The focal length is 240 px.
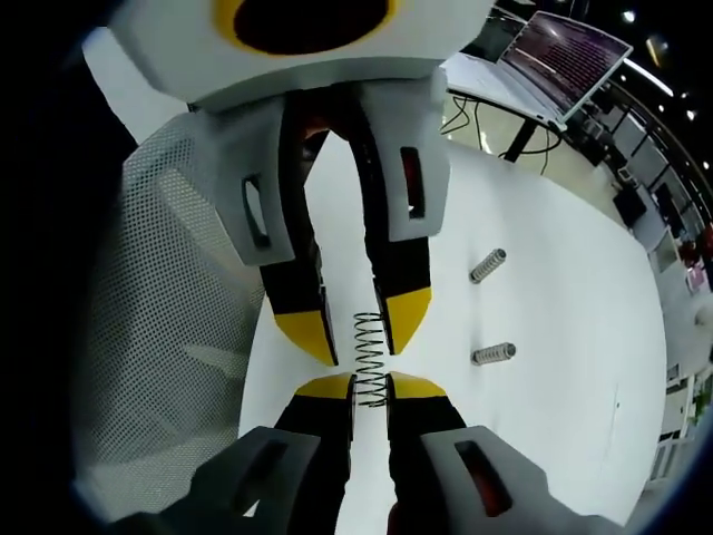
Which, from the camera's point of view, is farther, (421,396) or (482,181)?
(482,181)

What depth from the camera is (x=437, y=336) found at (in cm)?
22.0

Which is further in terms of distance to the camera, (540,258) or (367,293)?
(540,258)

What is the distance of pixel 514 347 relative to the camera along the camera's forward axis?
0.161 metres

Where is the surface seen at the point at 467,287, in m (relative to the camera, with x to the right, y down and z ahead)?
(0.113, 0.016, 0.247)

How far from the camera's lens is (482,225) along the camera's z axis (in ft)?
0.953

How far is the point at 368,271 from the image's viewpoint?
24.3cm

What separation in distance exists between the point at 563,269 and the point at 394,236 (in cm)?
36.1

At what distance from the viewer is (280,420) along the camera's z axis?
6.5 cm

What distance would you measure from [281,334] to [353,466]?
0.142m

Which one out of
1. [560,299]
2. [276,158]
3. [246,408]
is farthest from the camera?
[560,299]

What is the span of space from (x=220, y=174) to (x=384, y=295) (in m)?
0.079

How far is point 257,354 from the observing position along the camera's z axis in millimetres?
195

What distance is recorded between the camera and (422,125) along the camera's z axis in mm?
66

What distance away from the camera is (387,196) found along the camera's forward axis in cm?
7.8

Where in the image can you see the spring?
(368,357)

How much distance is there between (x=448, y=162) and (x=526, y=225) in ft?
1.059

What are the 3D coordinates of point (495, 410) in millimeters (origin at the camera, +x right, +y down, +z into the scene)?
(135, 144, 188)
